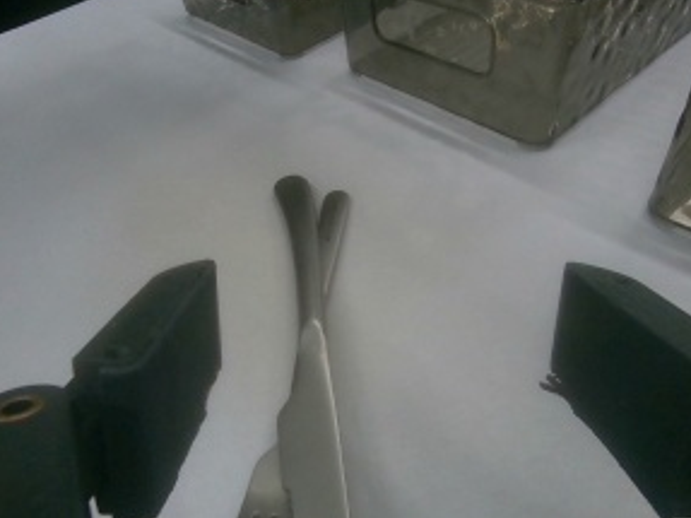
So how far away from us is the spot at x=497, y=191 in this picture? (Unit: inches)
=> 10.1 inches
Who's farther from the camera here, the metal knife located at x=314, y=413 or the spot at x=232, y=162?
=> The spot at x=232, y=162
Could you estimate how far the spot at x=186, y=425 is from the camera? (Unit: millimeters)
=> 84 millimeters
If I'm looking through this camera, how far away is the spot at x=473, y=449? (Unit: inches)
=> 6.9 inches
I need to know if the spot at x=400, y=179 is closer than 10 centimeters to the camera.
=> Nope
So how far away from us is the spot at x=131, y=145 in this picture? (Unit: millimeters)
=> 322 millimeters
